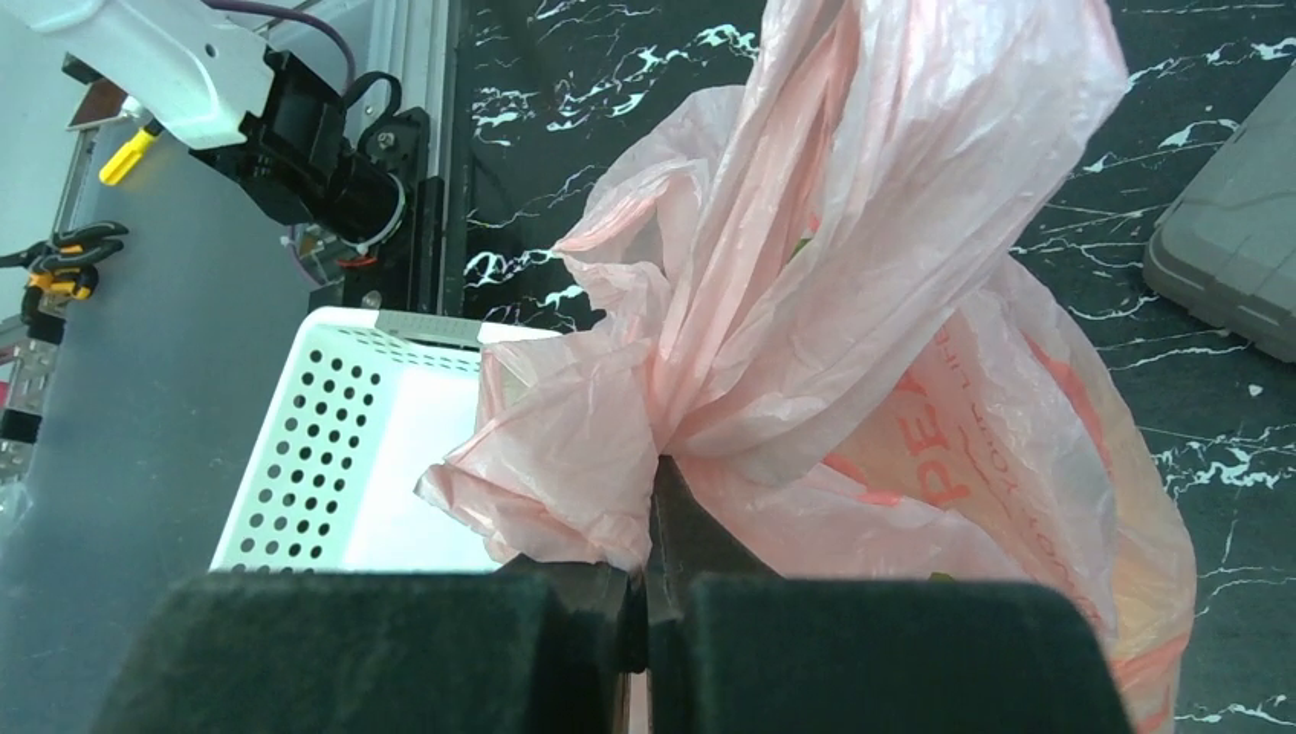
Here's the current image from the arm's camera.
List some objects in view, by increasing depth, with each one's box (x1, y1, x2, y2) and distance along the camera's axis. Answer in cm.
1. gray plastic case: [1143, 70, 1296, 362]; 24.9 cm
2. white plastic basket: [211, 309, 552, 572]; 45.1 cm

